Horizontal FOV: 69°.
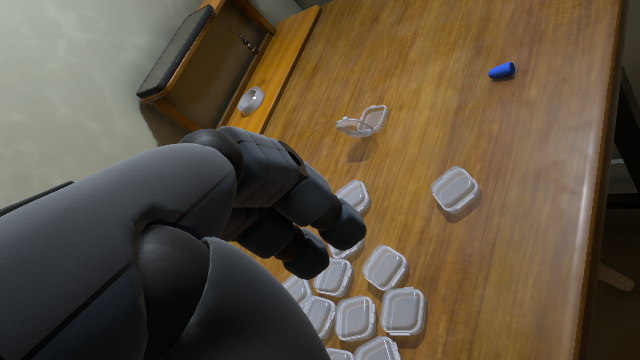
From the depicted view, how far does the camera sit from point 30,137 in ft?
2.040

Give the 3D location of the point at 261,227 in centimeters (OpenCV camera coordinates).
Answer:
(-2.0, 1.6, 16.2)

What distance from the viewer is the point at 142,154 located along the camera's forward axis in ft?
0.310

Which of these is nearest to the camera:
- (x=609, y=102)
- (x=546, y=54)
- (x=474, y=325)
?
(x=474, y=325)

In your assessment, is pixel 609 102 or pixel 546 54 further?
pixel 546 54

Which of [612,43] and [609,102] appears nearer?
[609,102]

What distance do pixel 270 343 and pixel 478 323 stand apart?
30.5 centimetres

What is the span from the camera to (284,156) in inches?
5.77

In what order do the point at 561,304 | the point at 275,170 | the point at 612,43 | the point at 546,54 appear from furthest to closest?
the point at 546,54, the point at 612,43, the point at 561,304, the point at 275,170

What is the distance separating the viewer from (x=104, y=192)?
7.3cm

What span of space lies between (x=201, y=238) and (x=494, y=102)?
0.413m

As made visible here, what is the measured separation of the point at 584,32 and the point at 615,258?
2.546 ft

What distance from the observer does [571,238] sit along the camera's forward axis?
32.9 cm

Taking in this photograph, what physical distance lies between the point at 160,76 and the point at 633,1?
2.366 ft

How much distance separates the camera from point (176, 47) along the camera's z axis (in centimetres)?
70.4

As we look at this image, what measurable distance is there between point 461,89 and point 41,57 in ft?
1.806

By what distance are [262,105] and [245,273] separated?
70.1 centimetres

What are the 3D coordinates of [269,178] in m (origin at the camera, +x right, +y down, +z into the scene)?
(-0.014, 0.000, 0.132)

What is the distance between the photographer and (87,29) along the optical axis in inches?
26.76

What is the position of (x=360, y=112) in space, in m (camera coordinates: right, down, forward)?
(0.050, -0.084, 0.583)

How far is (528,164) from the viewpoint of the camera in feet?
1.262

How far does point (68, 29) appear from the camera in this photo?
662 mm

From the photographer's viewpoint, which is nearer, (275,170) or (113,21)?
(275,170)
